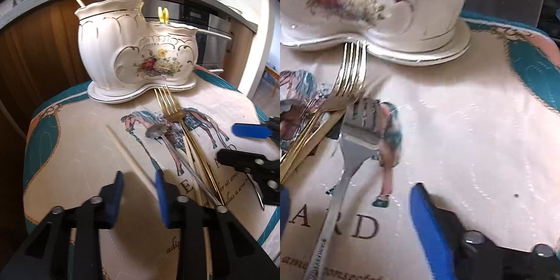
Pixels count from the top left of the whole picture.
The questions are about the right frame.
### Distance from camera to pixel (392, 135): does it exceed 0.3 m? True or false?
false

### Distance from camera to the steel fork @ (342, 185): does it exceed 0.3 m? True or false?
false

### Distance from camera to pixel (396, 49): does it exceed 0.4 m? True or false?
false

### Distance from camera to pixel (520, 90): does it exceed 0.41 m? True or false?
false

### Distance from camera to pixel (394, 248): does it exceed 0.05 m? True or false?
true

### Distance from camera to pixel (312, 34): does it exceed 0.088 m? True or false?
true

